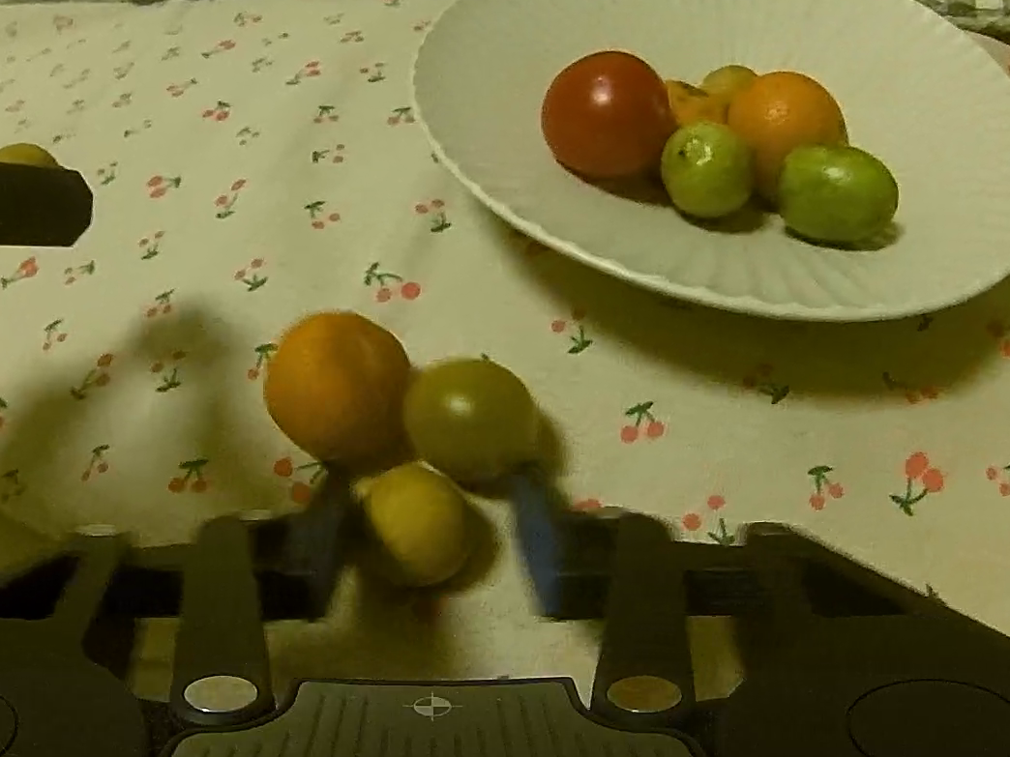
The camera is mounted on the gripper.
Give me the depth of the red fruit at 608,119. (Unit: m) Tell me briefly.
=> About 0.190 m from the camera.
Planning a pinch grasp on the green tomato at 473,420: how wide is it in m? Tell me briefly.
=> About 0.030 m, judging by the image.
Looking at this photo, what's the depth of the white plate in m? Tell me briefly.
=> Somewhere near 0.264 m.
Now find how far the red fruit at 608,119 is from the white plate at 694,5. (Unit: m) Tell me briefly.
=> Just about 0.119 m.
